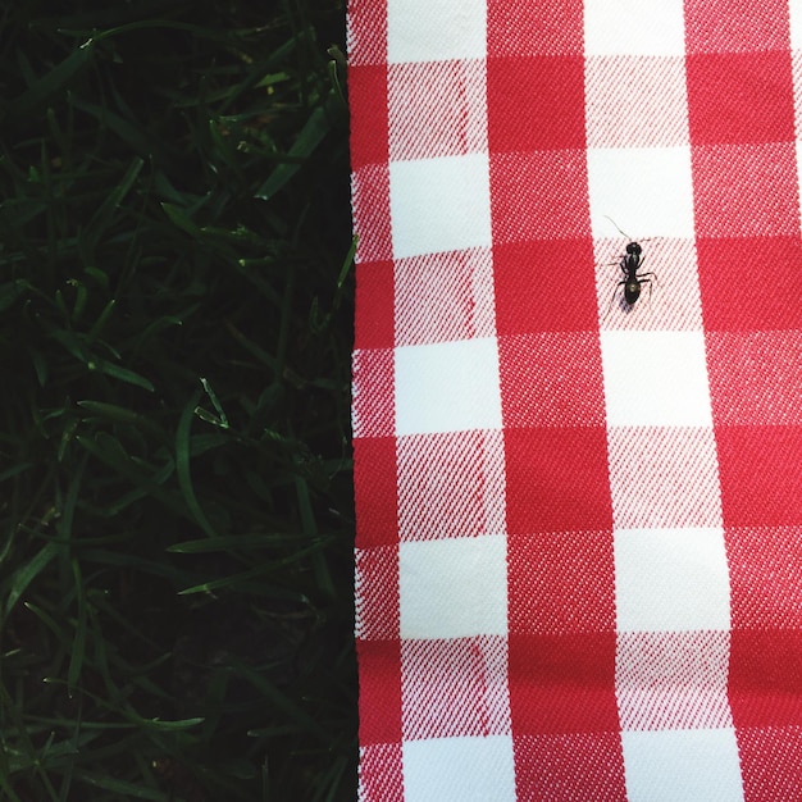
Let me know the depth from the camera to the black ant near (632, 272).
roughly 24.2 cm
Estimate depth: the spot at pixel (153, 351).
roughly 27.1 cm
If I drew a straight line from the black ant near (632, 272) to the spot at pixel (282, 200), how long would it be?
roughly 7.3 cm
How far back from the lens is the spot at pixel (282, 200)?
roughly 27.9 cm
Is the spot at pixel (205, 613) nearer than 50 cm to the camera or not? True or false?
true
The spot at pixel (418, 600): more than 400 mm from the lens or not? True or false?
false
